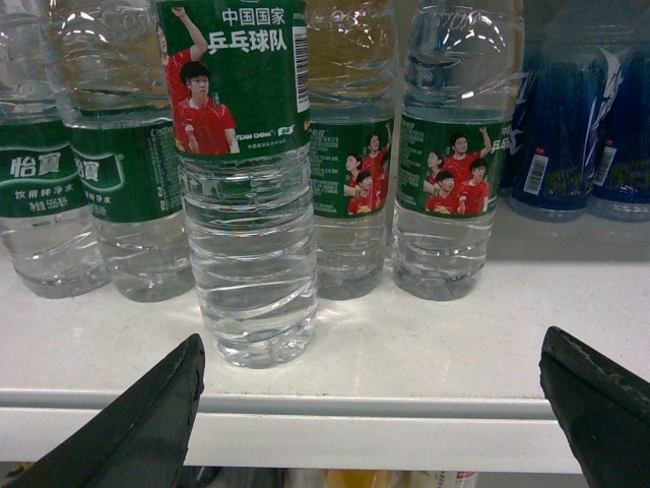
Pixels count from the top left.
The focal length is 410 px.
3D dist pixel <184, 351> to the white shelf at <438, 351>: 17.3 centimeters
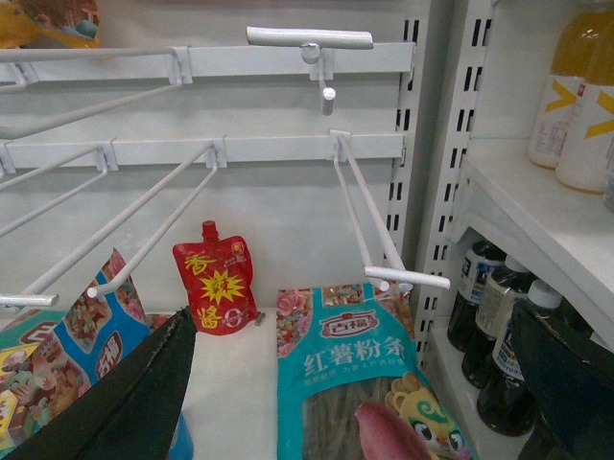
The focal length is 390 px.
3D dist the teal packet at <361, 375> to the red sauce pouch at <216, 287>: 22.9 centimeters
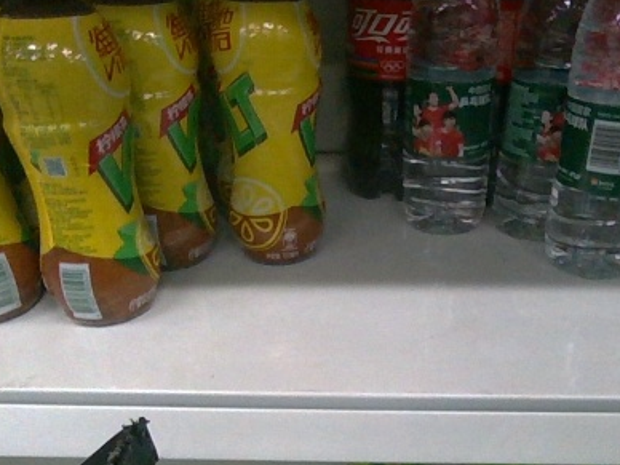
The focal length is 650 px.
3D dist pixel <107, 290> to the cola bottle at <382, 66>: 26.7 centimeters
